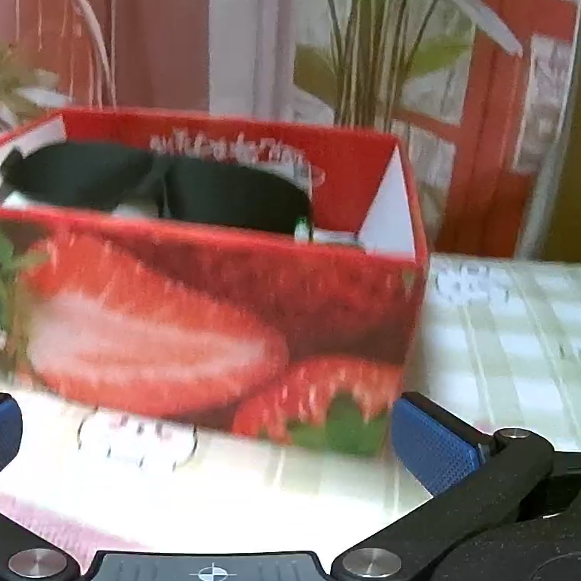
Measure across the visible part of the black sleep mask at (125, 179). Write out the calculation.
Actual span ≈ 23.5 cm
Edge pixels: (1, 165), (310, 202)
Span in pixels = sqrt((310 - 1)^2 + (202 - 165)^2) = 311 px
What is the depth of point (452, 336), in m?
0.41
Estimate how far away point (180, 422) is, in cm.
32.7
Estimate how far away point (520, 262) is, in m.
0.53
